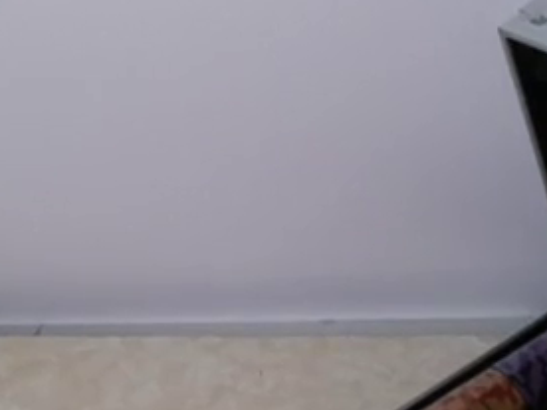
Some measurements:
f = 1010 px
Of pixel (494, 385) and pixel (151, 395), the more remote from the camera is pixel (151, 395).
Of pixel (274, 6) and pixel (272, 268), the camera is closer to pixel (274, 6).
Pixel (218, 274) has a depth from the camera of 72.1 cm.
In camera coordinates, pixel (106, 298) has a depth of 75.6 cm.
